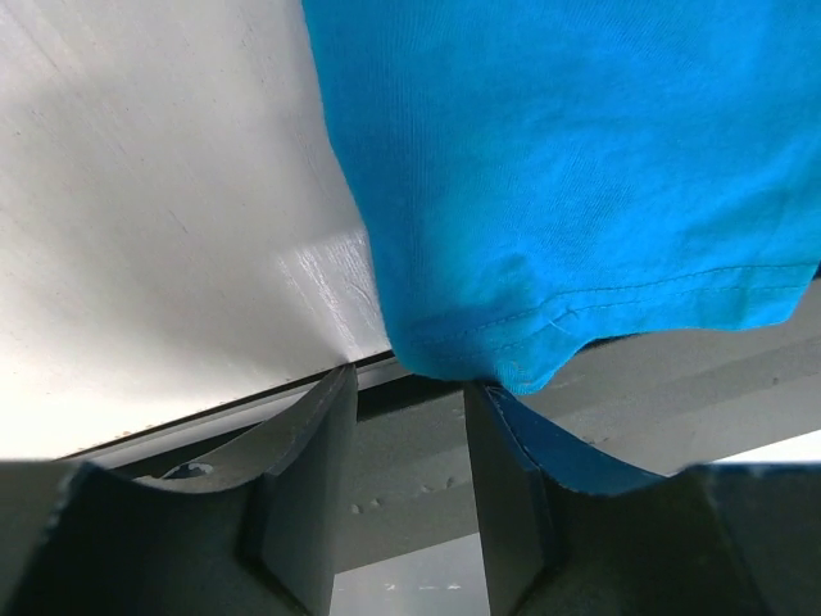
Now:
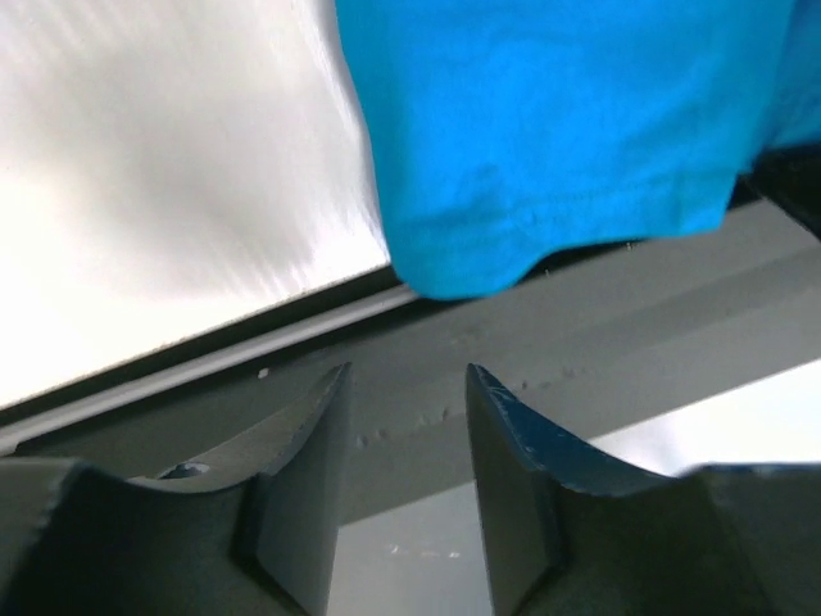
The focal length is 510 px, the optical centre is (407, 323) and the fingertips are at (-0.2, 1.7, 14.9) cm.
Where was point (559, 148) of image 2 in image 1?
[607, 239]
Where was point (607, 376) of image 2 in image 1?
[632, 441]
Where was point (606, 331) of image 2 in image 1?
[636, 402]
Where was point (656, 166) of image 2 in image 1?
[723, 255]
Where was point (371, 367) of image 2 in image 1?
[368, 443]
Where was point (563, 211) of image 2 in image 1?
[603, 302]
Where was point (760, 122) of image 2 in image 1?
out of view
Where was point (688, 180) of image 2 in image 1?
[759, 271]
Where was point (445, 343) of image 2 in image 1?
[452, 419]
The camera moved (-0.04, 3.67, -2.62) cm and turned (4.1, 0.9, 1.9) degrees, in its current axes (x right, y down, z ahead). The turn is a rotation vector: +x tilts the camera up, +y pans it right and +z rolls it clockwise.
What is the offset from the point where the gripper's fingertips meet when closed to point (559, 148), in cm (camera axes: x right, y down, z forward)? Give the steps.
Same point in image 1: (607, 239)
Lens distortion: small
Corrected for the turn = (607, 239) rotated by (-4.1, -0.9, -1.9) degrees = (594, 270)
Disparity in y = 270 − 148 = 122 px
Pixels from centre = 270 − 323 = -53 px
Depth = (focal length × move down − pixels from centre × move ahead) / disparity = (510 × 3.67 − (-53) × (-2.62)) / 122 = (1871.7 − 138.86) / 122 = 1732.84 / 122 = 14.2 cm
Right of the camera = (x − centre x) × depth / focal length = (559 − 407) × 14.2 / 510 = 4.2 cm
Down from the camera = (y − centre y) × depth / focal length = (148 − 323) × 14.2 / 510 = -4.9 cm
Offset = (right, down, depth) − fingertips = (4.2, -4.9, 14.2) − (-0.2, 1.7, 14.9) = (4.4, -6.6, -0.7) cm
Between the fingers? no
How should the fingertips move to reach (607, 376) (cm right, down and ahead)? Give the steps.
Same point in image 1: (632, 441)
Lens distortion: small
Corrected for the turn = (632, 441) rotated by (-4.1, -0.9, -1.9) degrees = (631, 472)
Disparity in y = 472 − 376 = 96 px
Pixels from centre = 472 − 323 = 149 px
Depth = (focal length × move down − pixels from centre × move ahead) / disparity = (510 × 3.67 − 149 × (-2.62)) / 96 = (1871.7 − (-390.38)) / 96 = 2262.08 / 96 = 23.6 cm
Right of the camera = (x − centre x) × depth / focal length = (607 − 407) × 23.6 / 510 = 9.3 cm
Down from the camera = (y − centre y) × depth / focal length = (376 − 323) × 23.6 / 510 = 2.5 cm
Offset = (right, down, depth) − fingertips = (9.3, 2.5, 23.6) − (-0.2, 1.7, 14.9) = (9.5, 0.8, 8.7) cm
Between the fingers? no
